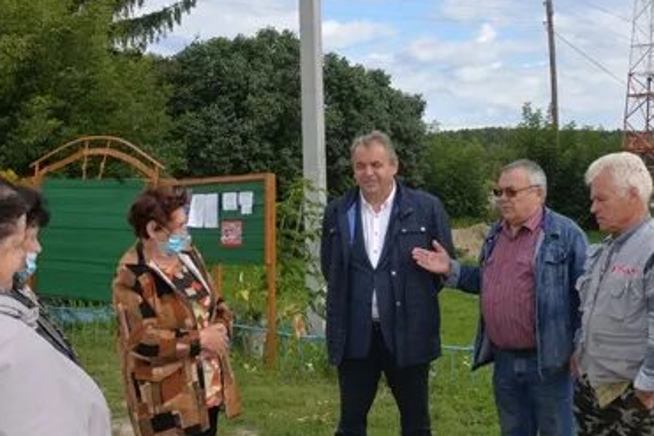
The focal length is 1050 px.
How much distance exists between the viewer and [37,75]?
14.0 m

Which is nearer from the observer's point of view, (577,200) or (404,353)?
(404,353)

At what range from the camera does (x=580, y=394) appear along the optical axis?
416 centimetres

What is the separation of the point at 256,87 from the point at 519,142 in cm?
1110

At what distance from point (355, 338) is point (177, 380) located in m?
0.94

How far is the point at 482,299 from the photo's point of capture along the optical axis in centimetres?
483

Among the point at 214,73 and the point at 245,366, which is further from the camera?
the point at 214,73

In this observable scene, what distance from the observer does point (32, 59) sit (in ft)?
45.5

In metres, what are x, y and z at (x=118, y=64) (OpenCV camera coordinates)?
(-3.04, -2.24, 16.18)

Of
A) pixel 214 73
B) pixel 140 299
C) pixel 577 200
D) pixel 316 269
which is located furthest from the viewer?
pixel 577 200

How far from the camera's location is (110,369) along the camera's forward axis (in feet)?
29.8

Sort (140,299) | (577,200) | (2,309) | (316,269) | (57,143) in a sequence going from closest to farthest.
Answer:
1. (2,309)
2. (140,299)
3. (316,269)
4. (57,143)
5. (577,200)

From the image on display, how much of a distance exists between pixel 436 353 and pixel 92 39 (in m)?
10.7

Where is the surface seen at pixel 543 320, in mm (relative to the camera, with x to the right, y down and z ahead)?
(933, 439, 4451)

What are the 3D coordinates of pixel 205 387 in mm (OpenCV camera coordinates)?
(-512, 720, 4507)

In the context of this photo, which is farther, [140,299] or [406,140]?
[406,140]

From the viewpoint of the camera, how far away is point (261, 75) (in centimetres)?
2606

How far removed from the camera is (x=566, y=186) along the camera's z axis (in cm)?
3115

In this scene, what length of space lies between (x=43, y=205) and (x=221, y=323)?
182 cm

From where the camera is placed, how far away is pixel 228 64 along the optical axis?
85.6ft

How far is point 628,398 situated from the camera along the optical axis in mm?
3927

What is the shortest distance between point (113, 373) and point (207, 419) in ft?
15.2

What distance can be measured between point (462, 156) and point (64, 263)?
25.9 metres
